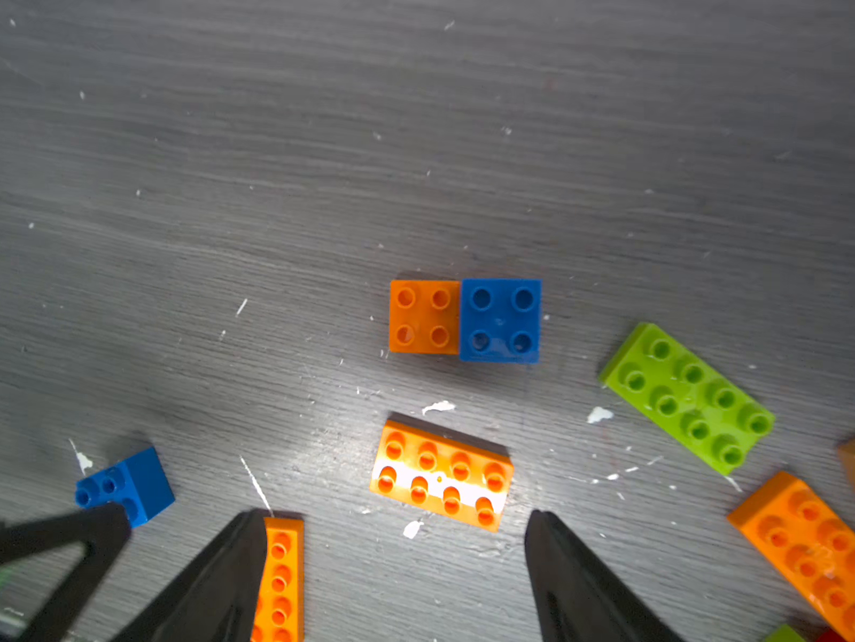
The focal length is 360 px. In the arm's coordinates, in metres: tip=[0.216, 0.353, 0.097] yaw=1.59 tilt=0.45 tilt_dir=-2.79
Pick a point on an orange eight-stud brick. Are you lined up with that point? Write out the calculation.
Orange eight-stud brick: pixel (440, 475)
Going straight down, the gripper lands at: (435, 430)
Error right in the image ≈ 0.004 m
Error up in the image ≈ -0.019 m
Image right, in the arm's axes = (cos(yaw), sin(yaw)) = (cos(1.59), sin(1.59)) = (-0.019, 1.000)
Image up, in the arm's axes = (-sin(yaw), cos(yaw)) = (-1.000, -0.019)
Move = error right × image right + error up × image up = 0.004 × (-0.019, 1.000) + (-0.019) × (-1.000, -0.019) = (0.019, 0.004) m
Goal = tip + move = (0.216, 0.353) + (0.019, 0.004) = (0.235, 0.357) m
Length of the move = √(0.019² + 0.004²) = 0.019 m
Lined up (within 0.02 m)? 0.019 < 0.02, so yes
